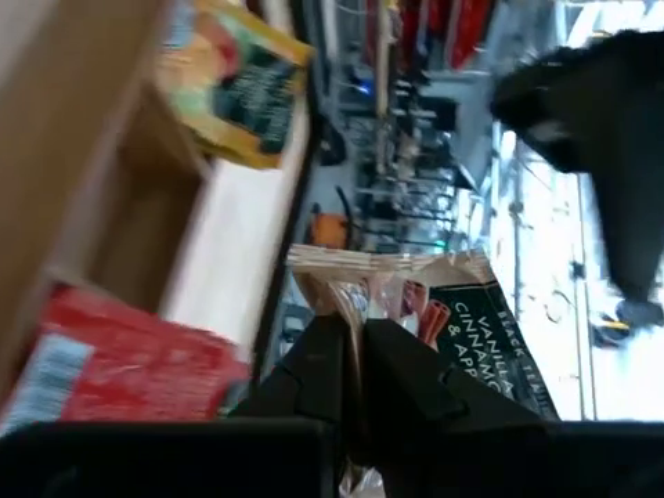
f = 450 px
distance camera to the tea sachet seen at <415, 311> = 12cm.
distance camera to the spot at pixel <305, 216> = 56cm.
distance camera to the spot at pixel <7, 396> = 11cm.
